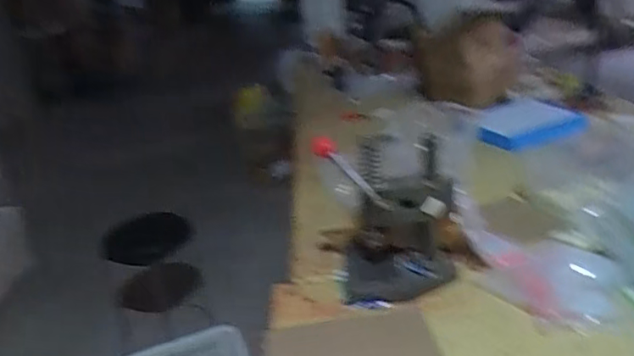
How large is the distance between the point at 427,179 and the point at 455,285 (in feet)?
0.751

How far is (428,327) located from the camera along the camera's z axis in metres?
0.984

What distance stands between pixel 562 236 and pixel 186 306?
1901mm

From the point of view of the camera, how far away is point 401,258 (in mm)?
1108

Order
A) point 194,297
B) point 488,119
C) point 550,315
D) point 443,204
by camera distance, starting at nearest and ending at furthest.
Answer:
point 550,315
point 443,204
point 488,119
point 194,297

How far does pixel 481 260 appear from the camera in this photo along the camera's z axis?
110.8 cm

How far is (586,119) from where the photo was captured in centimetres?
204.2

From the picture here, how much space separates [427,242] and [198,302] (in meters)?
1.768

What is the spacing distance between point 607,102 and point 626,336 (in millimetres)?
1624

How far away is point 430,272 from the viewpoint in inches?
42.28

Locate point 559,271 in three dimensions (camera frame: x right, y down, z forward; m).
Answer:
(0.478, 0.184, 1.049)

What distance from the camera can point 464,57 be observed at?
2.691 meters

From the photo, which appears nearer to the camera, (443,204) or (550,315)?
(550,315)

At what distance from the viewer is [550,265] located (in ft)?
3.523

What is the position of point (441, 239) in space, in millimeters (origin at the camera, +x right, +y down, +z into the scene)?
(257, 127, 1101)

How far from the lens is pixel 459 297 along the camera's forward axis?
1.052m

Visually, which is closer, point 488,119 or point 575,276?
point 575,276

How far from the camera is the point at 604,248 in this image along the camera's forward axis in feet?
3.668

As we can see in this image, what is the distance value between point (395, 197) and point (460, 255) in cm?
20.7

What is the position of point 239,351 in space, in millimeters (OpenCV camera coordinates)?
(-257, 575, 1769)

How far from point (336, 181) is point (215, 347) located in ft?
3.029

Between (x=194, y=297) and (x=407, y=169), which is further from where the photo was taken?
(x=194, y=297)

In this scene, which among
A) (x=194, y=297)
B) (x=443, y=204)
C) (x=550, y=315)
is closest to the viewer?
(x=550, y=315)
